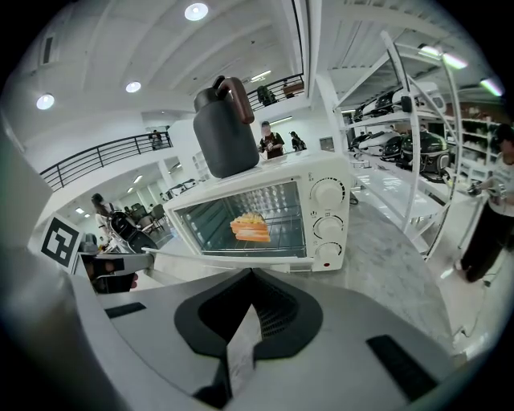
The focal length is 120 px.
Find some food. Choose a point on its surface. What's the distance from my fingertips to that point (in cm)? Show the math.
Where the fingertips would meet: pixel (245, 265), depth ≈ 10.7 cm
Food: pixel (251, 228), depth ≈ 30.4 cm
Forward = object depth - fingertip depth = 30.4 - 10.7 = 19.7 cm
Right of the fingertips ≈ 0.3 cm
Down from the fingertips ≈ -0.2 cm
Distance = sqrt(forward^2 + right^2 + down^2) = sqrt(19.7^2 + 0.3^2 + (-0.2)^2) = 19.7 cm
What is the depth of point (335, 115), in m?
1.69
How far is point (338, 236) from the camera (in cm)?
19.2
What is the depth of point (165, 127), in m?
4.07
